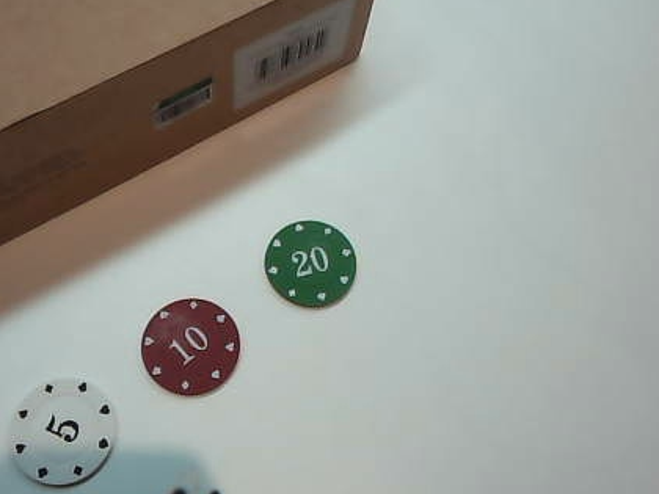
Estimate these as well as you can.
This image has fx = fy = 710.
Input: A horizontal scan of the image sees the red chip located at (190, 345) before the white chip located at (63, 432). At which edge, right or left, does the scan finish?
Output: left
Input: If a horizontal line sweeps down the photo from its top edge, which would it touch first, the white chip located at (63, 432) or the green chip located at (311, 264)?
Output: the green chip
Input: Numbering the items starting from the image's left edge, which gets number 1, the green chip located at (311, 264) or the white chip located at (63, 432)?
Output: the white chip
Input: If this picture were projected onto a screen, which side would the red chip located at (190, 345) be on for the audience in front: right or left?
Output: left
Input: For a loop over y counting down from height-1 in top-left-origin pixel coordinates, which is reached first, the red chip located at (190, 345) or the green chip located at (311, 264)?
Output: the red chip
